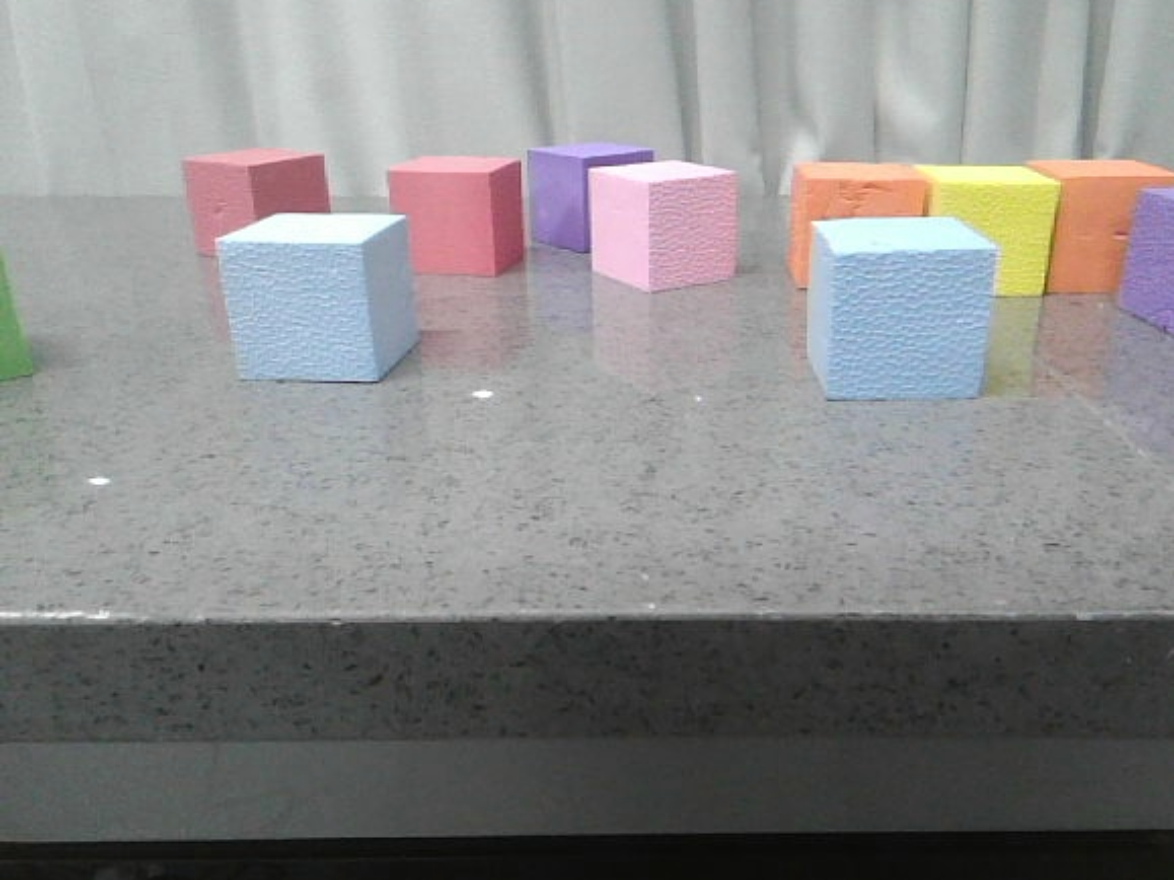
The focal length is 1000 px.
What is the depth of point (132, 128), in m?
0.822
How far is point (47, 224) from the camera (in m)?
0.858
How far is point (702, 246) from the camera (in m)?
0.554
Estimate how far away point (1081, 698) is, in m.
0.264
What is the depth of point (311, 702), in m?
0.266
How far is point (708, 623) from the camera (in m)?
0.256
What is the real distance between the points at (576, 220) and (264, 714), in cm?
43.5
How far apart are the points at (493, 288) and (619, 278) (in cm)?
7.5
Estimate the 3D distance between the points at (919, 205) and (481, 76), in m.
0.430
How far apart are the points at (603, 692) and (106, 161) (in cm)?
78.8
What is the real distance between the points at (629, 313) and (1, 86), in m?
0.631
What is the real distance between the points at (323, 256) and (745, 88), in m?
0.515
